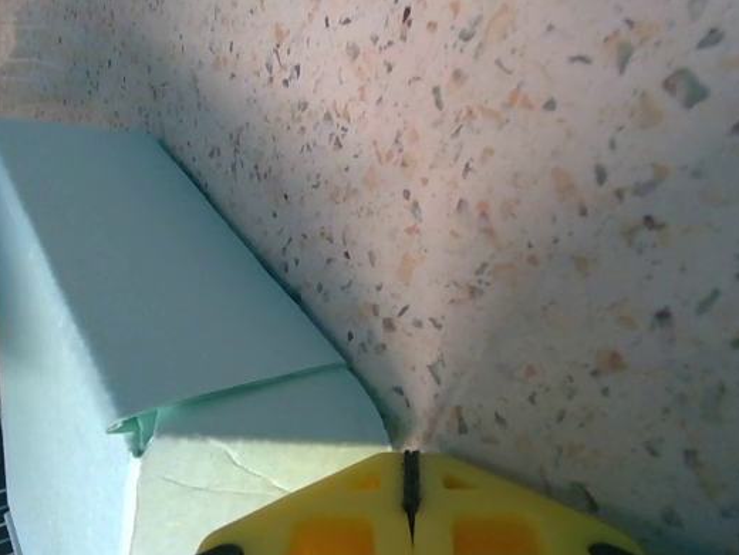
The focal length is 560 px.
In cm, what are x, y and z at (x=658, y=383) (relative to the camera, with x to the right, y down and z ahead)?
(3.4, 1.2, 6.3)

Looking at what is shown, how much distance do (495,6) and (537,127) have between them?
1.8 centimetres

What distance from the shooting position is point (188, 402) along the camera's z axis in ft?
0.281

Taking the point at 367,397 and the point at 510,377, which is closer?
the point at 510,377

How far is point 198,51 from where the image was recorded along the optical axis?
0.139 metres

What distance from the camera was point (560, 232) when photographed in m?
0.070

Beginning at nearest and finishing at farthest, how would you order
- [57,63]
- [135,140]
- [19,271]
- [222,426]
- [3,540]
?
[222,426], [19,271], [135,140], [57,63], [3,540]

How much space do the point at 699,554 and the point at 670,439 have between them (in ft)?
0.045

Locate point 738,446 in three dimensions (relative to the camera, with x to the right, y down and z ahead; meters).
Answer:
(0.040, 0.018, 0.057)

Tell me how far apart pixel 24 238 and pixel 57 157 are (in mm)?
31

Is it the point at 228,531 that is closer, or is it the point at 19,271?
the point at 228,531

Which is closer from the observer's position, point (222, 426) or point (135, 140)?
point (222, 426)

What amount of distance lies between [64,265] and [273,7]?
0.208ft

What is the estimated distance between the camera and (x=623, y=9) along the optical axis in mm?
60

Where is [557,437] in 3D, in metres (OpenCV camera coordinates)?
(0.026, 0.022, 0.074)

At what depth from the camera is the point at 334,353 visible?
108mm

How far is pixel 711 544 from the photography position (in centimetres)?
6.0

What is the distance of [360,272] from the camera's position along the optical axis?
102mm

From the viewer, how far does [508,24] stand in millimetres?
72

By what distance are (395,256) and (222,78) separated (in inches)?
2.71

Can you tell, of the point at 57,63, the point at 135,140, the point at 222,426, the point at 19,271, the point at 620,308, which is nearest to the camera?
the point at 620,308

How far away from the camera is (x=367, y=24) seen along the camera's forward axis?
0.303ft
